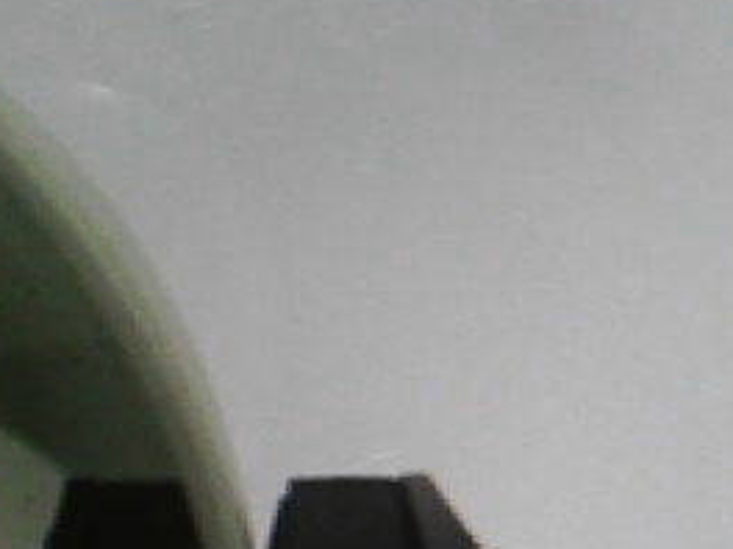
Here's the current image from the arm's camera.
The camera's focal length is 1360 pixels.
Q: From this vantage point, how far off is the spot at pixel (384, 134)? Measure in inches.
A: It's about 9.3 in away.
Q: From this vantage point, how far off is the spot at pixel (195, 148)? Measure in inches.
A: It's about 9.2 in away.
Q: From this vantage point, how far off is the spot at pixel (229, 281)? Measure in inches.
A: It's about 9.3 in away.
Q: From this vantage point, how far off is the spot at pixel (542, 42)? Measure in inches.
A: It's about 9.3 in away.
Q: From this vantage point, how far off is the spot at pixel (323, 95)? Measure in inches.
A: It's about 9.2 in away.
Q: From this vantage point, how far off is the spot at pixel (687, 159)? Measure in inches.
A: It's about 9.5 in away.
